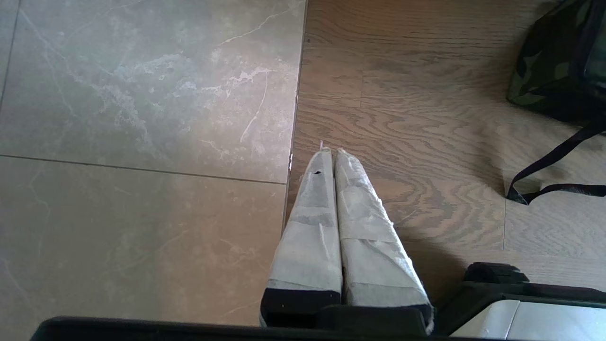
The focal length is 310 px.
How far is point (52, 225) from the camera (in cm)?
60.4
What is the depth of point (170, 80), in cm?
62.4
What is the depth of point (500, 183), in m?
0.615
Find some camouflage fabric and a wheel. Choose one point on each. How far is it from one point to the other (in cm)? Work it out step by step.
Camouflage fabric: at (546, 91), depth ≈ 54.4 cm
Wheel: at (486, 273), depth ≈ 52.2 cm
Offset across the image ≈ 34.1 cm
Depth offset = 54.4 - 52.2 = 2.2 cm
Total distance = √(offset across the image² + depth offset²) = √(34.1² + 2.2²) = 34.2 cm
